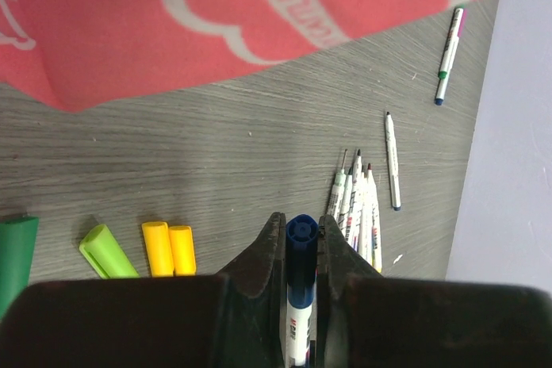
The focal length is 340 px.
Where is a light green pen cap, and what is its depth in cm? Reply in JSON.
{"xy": [101, 249], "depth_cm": 16.0}
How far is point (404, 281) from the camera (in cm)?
3.5
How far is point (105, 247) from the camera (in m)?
0.161
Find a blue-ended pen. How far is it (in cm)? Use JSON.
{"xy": [301, 227], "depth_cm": 12.2}
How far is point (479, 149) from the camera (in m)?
0.679
